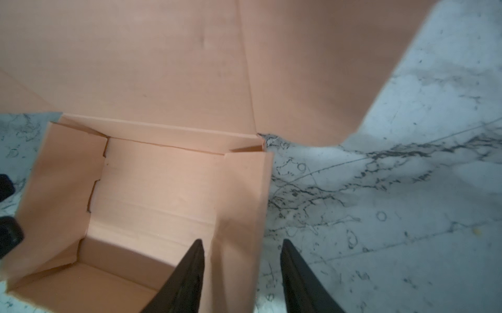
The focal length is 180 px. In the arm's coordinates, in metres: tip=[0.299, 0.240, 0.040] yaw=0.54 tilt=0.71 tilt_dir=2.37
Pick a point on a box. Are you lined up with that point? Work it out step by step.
Box: at (152, 190)
Where the gripper would land if it went straight down: (254, 238)
Error right in the picture ≈ -0.084 m
Error up in the picture ≈ 0.032 m
Picture right, in the arm's axes = (cos(yaw), sin(yaw)) = (cos(0.54), sin(0.54)) = (0.858, 0.514)
Picture up, in the arm's axes = (-sin(yaw), cos(yaw)) = (-0.514, 0.858)
Move = error right · picture right + error up · picture up = -0.084 · (0.858, 0.514) + 0.032 · (-0.514, 0.858) = (-0.089, -0.016) m
New position = tip + move = (0.299, 0.240) + (-0.089, -0.016) = (0.210, 0.224) m
Length of the move = √((-0.089)² + (-0.016)²) = 0.090 m
Lined up (within 0.02 m)? 0.090 ≥ 0.02, so no
